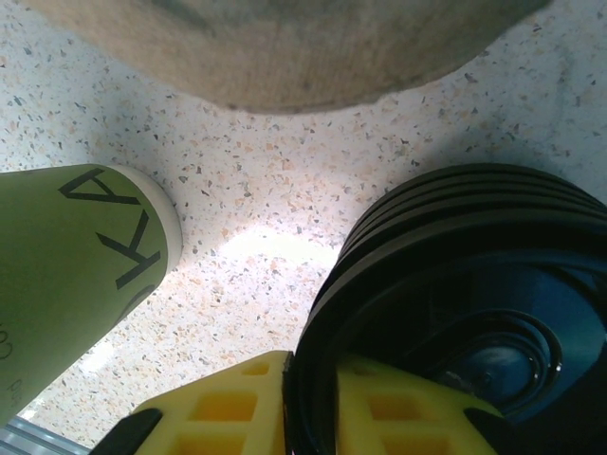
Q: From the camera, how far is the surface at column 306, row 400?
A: The estimated depth of the surface at column 306, row 400 from the camera is 8.2 cm.
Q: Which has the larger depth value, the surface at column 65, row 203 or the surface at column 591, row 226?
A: Depth comparison of the surface at column 65, row 203 and the surface at column 591, row 226: the farther is the surface at column 65, row 203.
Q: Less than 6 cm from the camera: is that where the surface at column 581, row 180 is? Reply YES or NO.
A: NO.
